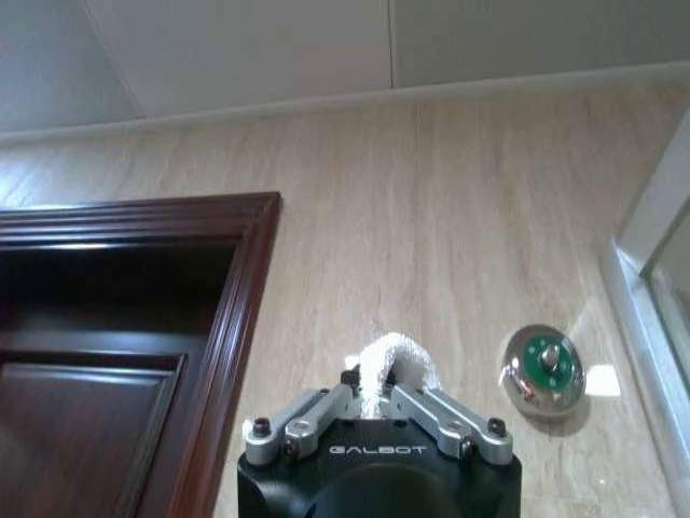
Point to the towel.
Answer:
(388, 366)

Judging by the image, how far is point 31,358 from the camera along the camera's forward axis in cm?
70.9

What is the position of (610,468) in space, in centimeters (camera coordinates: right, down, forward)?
(29.2, 17.0, 38.7)

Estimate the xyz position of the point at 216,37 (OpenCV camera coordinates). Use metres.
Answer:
(-0.269, -0.346, 0.702)

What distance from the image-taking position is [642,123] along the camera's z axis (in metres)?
0.605

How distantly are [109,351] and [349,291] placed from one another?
0.502 m

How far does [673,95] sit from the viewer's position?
0.619 m

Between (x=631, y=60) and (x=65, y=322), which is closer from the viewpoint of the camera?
(x=631, y=60)

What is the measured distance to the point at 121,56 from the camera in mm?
750

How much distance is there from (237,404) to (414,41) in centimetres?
57.1

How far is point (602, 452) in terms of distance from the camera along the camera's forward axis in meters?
0.395

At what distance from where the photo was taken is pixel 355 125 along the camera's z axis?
72.5 centimetres

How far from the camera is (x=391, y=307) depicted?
1.716 feet

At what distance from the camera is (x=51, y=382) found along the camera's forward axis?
0.677m

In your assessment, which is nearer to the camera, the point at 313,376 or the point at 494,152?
the point at 313,376

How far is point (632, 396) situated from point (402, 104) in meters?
0.536

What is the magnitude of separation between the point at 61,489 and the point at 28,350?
0.273 metres

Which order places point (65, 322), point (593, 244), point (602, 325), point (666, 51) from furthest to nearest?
point (65, 322), point (666, 51), point (593, 244), point (602, 325)
